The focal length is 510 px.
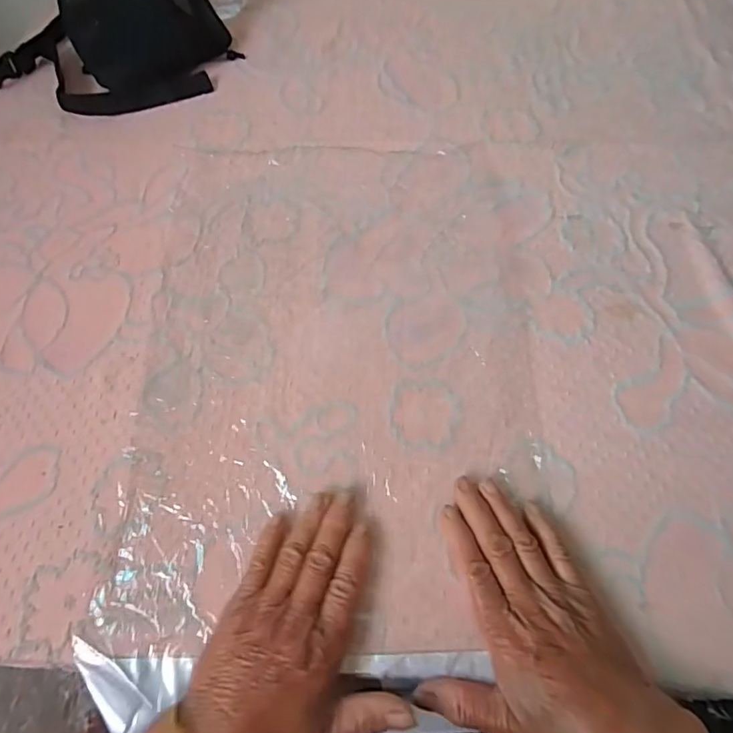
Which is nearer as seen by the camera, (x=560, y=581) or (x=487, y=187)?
(x=560, y=581)

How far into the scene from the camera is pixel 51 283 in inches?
16.98

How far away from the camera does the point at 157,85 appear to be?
0.538m

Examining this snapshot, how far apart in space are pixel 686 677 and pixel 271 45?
2.333 ft

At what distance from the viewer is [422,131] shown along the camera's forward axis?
53.4 centimetres

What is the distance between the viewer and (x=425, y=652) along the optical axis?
32.0cm

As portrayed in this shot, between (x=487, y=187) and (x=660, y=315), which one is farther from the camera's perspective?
(x=487, y=187)

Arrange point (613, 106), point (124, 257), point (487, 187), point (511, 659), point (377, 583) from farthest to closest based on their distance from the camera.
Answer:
1. point (613, 106)
2. point (487, 187)
3. point (124, 257)
4. point (377, 583)
5. point (511, 659)

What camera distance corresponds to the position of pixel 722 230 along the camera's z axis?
48.1 centimetres

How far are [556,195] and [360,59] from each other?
29.0 centimetres

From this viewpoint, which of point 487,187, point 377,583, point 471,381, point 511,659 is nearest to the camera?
point 511,659

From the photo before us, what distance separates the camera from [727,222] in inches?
19.06

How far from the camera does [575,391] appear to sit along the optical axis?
15.91 inches

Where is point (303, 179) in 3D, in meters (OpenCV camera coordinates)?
(-0.063, -0.186, 0.490)

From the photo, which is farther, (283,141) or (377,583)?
(283,141)

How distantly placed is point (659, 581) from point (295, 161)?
18.11 inches

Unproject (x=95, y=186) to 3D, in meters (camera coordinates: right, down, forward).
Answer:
(-0.271, -0.180, 0.480)

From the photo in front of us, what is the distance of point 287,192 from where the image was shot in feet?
1.585

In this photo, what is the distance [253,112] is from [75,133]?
19.0cm

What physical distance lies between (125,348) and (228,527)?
0.172 m

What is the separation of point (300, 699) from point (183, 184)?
1.438 feet

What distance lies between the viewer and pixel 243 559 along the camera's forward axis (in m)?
0.338

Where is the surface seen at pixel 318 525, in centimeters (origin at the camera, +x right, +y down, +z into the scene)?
(-3.3, 10.5, 33.9)
